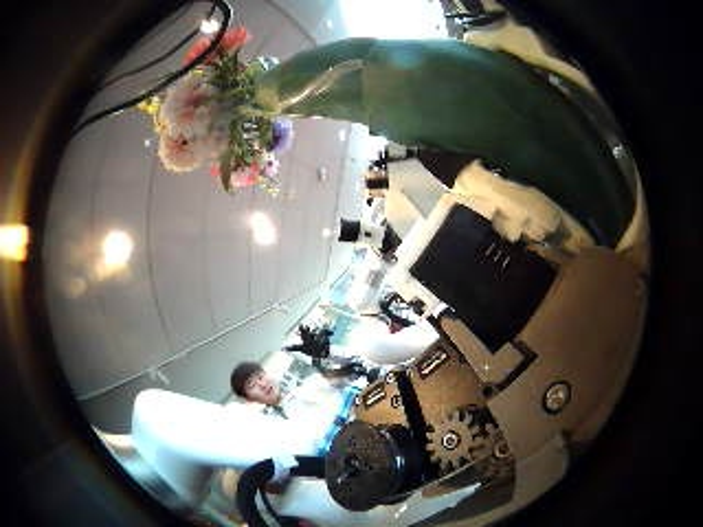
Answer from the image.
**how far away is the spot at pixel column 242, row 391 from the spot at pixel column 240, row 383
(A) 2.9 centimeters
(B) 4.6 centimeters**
B

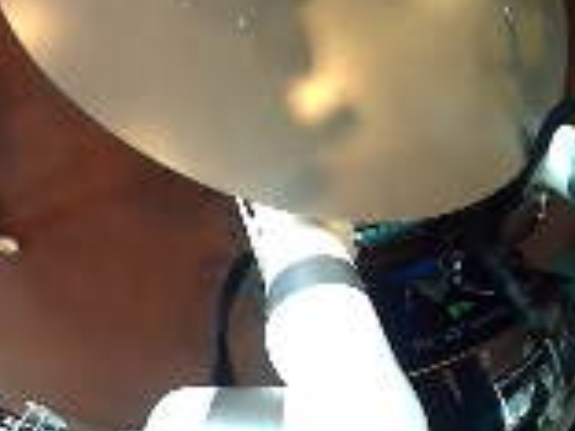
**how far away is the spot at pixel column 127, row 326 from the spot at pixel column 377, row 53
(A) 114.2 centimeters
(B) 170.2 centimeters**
B

